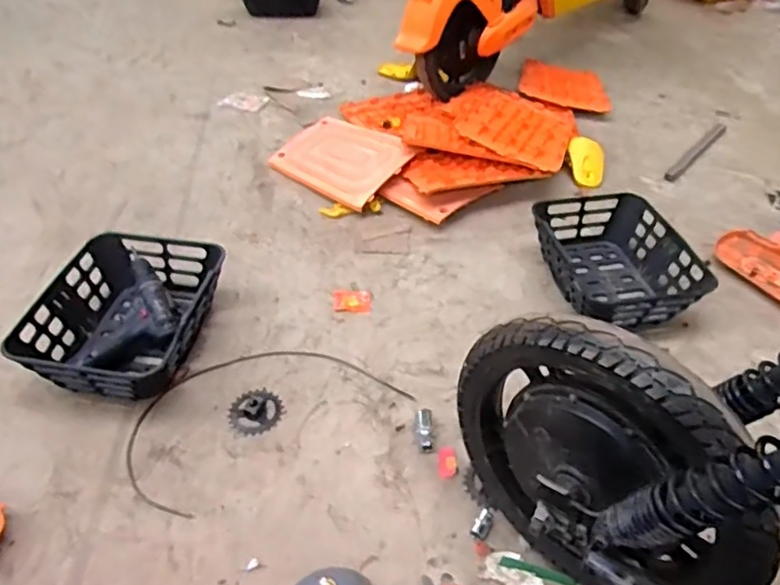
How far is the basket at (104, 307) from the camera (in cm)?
107.5
